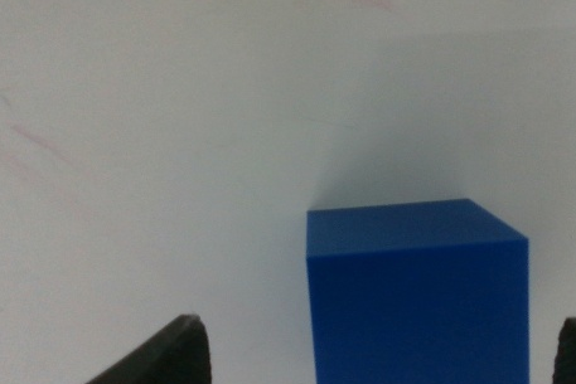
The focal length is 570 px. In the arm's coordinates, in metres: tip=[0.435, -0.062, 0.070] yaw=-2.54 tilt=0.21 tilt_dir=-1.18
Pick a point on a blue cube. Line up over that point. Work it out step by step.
Blue cube: pixel (419, 311)
Where the gripper would land: (380, 334)
Error right in the picture ≈ 0.008 m
Error up in the picture ≈ 0.005 m
Picture right, in the arm's axes = (cos(yaw), sin(yaw)) = (cos(-2.54), sin(-2.54)) = (-0.824, -0.566)
Picture up, in the arm's axes = (-sin(yaw), cos(yaw)) = (0.566, -0.824)
Move = error right · picture right + error up · picture up = 0.008 · (-0.824, -0.566) + 0.005 · (0.566, -0.824) = (-0.004, -0.009) m
Goal = tip + move = (0.435, -0.062) + (-0.004, -0.009) = (0.431, -0.071) m
Length of the move = √((-0.004)² + (-0.009)²) = 0.010 m
Lined up before the move (within 0.02 m)? 0.010 < 0.02, so yes
